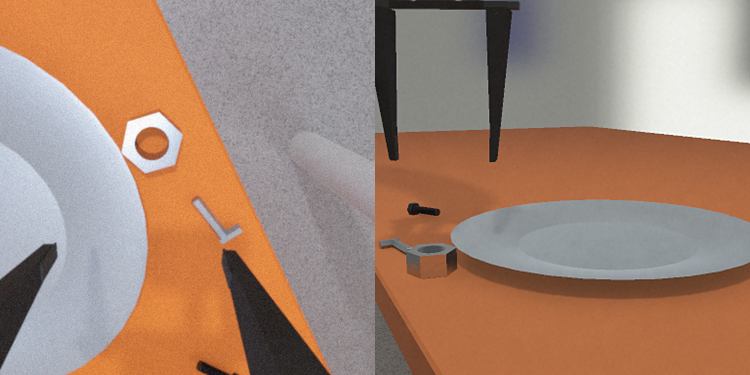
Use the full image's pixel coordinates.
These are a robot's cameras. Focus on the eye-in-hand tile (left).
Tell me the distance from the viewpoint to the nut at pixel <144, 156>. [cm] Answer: 20.7
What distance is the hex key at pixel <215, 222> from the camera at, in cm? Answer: 23.2
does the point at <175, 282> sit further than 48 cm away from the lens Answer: no
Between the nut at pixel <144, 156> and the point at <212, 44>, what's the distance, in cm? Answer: 74.7
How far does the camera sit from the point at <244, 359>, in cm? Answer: 28.4
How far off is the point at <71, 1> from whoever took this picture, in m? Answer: 0.185
